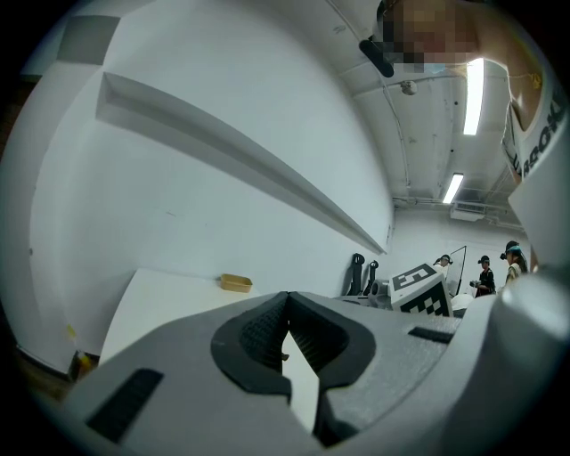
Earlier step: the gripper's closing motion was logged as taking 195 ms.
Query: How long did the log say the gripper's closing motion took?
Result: 195 ms
Query: Pixel (214,112) — depth? Measure in cm. Number only.
Result: 46.1
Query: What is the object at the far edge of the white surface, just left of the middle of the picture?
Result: It is a small yellowish-brown tray or box.
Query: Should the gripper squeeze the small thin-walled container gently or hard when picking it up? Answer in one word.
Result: Gently
Query: Distance from camera to pixel (335,153) minus distance to the tray located at (236,284): what is it? Measure in cm. Number only.
Result: 50.3
Query: What's the distance between pixel (214,112) and the tray located at (236,284)? Measure in cm. Number only.
Result: 85.6
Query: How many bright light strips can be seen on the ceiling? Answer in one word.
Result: Two
